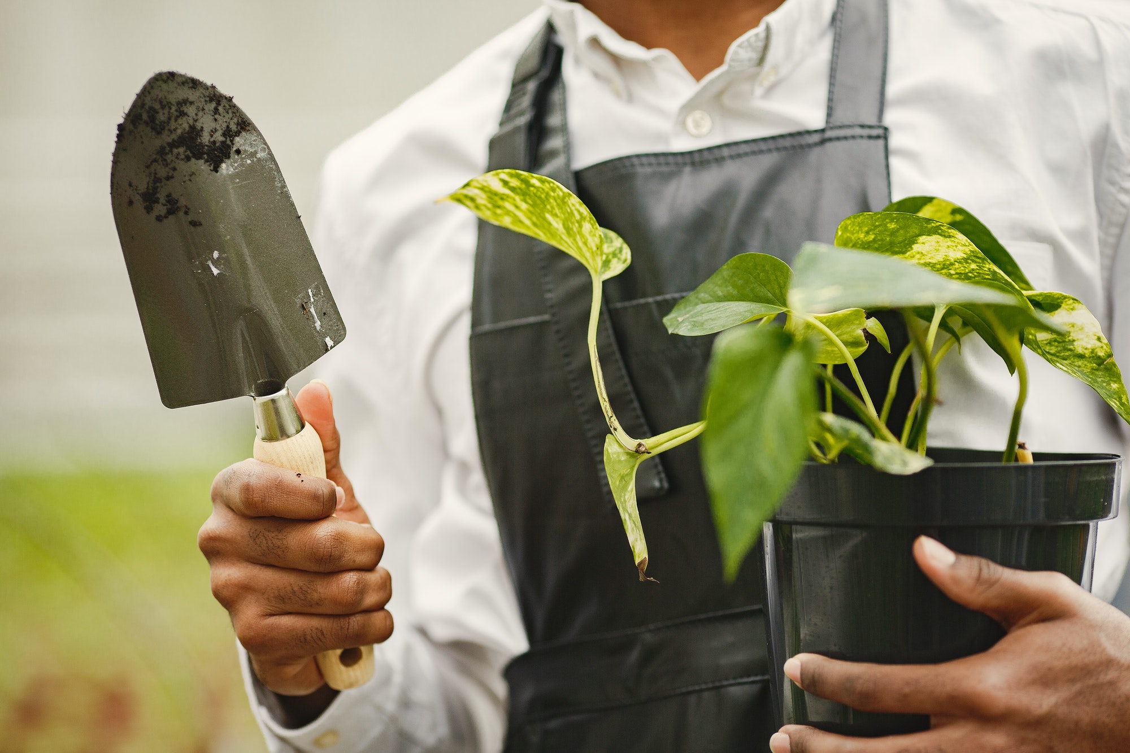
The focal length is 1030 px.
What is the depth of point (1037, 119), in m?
0.599
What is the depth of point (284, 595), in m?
0.509
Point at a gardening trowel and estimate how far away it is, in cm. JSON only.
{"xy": [222, 276], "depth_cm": 47.2}
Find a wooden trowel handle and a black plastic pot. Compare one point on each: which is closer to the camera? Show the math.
Wooden trowel handle: at (313, 465), depth ≈ 49.6 cm
Black plastic pot: at (880, 574), depth ≈ 38.0 cm
Depths: 38.0 < 49.6
Closer to the camera: black plastic pot
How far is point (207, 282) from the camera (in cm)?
47.2
